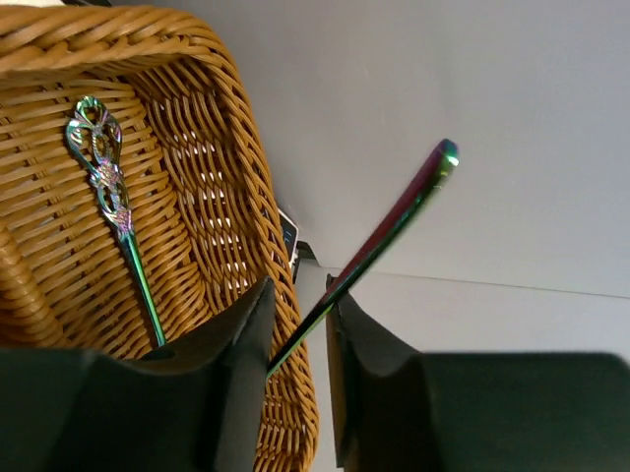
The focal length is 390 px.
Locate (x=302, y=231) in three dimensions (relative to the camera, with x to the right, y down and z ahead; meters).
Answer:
(-0.012, -0.010, 0.379)

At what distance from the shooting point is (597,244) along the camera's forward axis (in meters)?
0.27

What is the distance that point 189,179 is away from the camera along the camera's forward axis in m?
0.21

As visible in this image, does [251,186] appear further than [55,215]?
Yes

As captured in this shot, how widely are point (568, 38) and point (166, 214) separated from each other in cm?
20.4

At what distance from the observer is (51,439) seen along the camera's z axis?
0.03 metres

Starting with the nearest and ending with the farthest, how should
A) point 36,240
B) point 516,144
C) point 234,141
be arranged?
1. point 36,240
2. point 234,141
3. point 516,144

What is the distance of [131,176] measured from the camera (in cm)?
18.9

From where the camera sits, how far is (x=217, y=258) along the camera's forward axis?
0.23m

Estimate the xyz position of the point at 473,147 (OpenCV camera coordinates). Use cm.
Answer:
(9.0, -5.3, 21.8)

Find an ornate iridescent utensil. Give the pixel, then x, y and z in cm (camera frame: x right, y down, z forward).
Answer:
(108, 187), at (-9.4, -2.5, 17.5)

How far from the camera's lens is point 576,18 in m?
0.15

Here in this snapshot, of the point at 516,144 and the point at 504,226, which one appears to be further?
the point at 504,226

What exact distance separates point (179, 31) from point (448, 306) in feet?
1.04

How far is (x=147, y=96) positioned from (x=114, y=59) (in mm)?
69

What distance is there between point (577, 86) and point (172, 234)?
21.2 cm

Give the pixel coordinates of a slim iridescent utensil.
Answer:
[395,216]

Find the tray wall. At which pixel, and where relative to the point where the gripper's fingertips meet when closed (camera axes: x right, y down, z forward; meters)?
[212, 147], offset (-0.045, -0.064, 0.044)

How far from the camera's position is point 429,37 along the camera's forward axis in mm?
171

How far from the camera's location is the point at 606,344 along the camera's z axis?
1.012 feet
